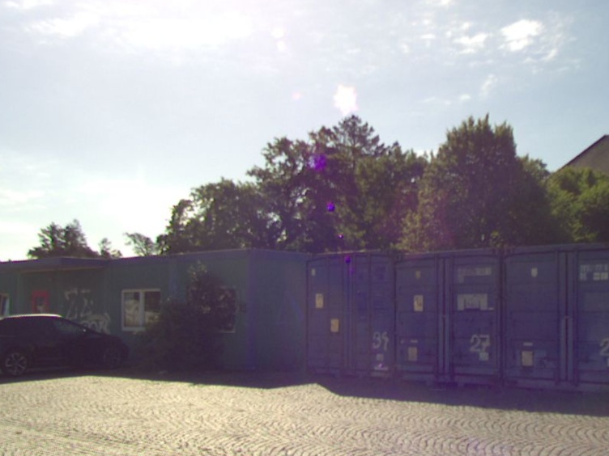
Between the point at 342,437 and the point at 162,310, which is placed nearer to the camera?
the point at 342,437

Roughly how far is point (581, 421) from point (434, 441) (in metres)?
2.60

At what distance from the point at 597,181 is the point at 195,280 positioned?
4962 cm

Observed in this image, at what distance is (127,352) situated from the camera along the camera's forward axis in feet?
75.5

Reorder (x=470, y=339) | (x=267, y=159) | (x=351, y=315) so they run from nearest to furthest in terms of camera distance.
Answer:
(x=470, y=339) → (x=351, y=315) → (x=267, y=159)

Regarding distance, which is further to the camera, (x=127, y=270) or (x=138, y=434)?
(x=127, y=270)

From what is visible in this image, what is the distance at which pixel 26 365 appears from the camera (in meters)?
19.6

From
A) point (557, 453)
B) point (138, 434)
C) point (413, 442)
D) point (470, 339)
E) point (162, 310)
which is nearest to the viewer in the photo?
point (557, 453)

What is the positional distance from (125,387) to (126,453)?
857cm

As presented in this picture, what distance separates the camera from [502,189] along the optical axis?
44113 mm

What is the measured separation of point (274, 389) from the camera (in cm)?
1706

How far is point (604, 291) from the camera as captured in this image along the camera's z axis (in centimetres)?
1325

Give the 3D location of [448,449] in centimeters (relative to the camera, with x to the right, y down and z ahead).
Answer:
(170, 254, 927)

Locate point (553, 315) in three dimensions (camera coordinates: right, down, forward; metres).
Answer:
(4.37, 1.49, 13.85)

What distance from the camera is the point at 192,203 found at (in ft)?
171

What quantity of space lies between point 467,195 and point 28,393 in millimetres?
30313

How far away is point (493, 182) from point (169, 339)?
1123 inches

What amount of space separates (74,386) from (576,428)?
12.3 meters

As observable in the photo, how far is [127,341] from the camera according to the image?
23.1 m

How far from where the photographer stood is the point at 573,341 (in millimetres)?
13526

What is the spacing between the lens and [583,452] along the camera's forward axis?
8661mm

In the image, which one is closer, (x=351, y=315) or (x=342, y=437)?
(x=342, y=437)

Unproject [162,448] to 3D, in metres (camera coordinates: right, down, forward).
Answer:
(-1.78, 2.70, 10.11)
